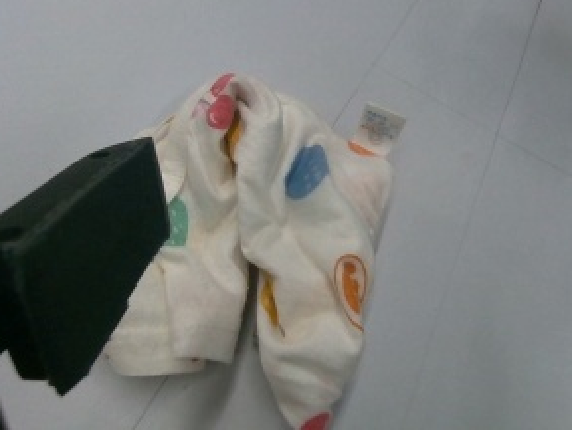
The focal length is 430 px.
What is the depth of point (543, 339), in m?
0.213
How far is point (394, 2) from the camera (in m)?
0.320
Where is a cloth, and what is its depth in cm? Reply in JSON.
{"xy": [268, 252], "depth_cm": 16.4}
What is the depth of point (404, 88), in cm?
27.6
